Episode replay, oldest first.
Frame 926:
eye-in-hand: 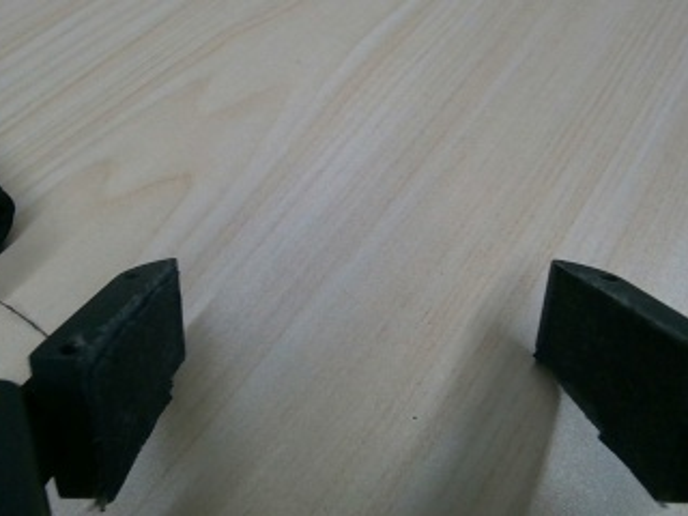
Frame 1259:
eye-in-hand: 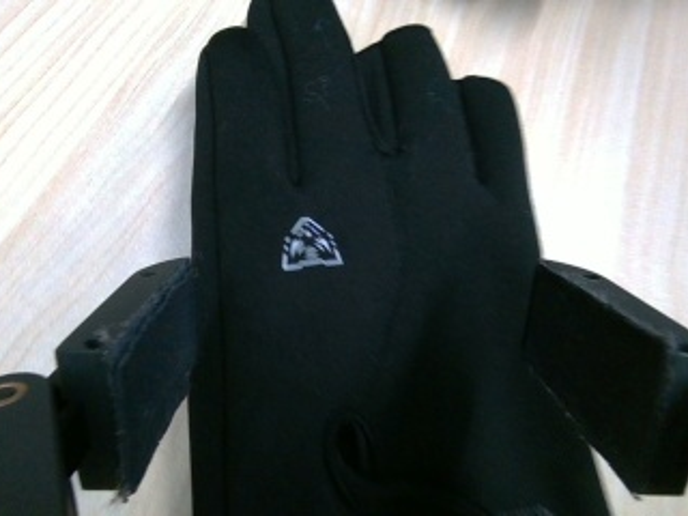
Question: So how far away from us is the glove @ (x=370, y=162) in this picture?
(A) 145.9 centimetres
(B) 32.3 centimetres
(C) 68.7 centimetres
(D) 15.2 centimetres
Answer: (D)

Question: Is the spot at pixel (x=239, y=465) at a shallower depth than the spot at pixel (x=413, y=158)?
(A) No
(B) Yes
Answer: (B)

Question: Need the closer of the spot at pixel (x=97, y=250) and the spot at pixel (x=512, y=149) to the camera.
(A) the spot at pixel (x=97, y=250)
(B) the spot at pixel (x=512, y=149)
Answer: (A)

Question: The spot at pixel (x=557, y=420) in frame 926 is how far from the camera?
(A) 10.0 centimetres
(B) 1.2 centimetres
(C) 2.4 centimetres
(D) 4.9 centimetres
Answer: (A)

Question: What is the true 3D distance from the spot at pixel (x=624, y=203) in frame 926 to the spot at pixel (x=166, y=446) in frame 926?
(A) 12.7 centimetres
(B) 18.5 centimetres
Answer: (A)

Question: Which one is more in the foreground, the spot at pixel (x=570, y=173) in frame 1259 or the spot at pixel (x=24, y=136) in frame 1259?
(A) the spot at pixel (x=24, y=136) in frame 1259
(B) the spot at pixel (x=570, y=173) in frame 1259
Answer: (A)

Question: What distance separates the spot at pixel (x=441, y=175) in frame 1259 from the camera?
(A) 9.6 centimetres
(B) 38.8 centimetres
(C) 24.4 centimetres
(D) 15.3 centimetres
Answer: (D)

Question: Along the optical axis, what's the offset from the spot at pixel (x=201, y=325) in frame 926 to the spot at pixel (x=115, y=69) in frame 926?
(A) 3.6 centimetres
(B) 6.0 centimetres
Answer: (A)

